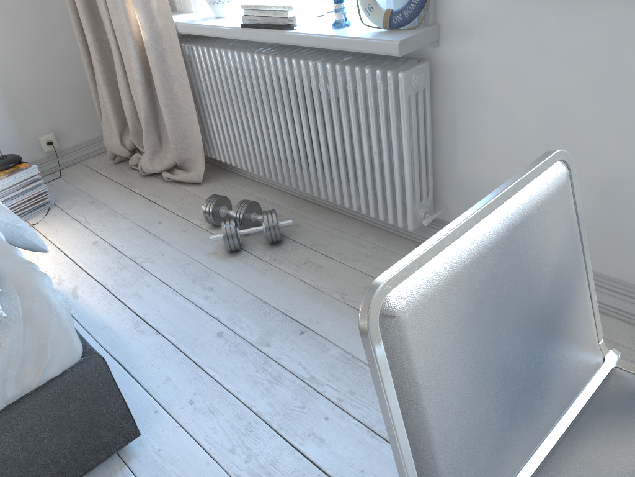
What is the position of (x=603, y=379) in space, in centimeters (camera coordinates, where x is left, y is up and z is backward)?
(-44, -20, -84)

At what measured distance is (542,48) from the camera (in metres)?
1.41

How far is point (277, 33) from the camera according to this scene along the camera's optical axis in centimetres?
184

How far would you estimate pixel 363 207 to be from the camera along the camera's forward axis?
6.59 feet

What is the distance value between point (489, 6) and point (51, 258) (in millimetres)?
1911

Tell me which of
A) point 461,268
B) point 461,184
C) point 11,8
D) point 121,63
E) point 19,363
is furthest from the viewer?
point 11,8

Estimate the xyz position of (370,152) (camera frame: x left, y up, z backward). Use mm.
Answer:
(-180, 325, -1864)

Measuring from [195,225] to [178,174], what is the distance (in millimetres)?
499

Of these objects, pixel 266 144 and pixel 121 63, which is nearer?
pixel 266 144

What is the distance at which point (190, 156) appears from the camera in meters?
2.70

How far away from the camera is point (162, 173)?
2.79m

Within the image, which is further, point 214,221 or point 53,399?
point 214,221

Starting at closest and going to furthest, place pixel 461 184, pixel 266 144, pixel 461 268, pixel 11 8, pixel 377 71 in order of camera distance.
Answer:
pixel 461 268
pixel 377 71
pixel 461 184
pixel 266 144
pixel 11 8

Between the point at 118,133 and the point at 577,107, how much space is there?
225 cm

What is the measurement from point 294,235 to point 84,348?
1056mm

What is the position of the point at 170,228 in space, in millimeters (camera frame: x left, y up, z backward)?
(637, 85, -2380)

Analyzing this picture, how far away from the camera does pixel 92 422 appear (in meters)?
1.28

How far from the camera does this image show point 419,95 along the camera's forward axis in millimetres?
1676

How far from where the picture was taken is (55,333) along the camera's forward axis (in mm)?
1174

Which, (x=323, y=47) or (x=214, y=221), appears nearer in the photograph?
(x=323, y=47)

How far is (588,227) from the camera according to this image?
1551mm

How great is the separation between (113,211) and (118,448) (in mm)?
1486

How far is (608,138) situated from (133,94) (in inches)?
82.8
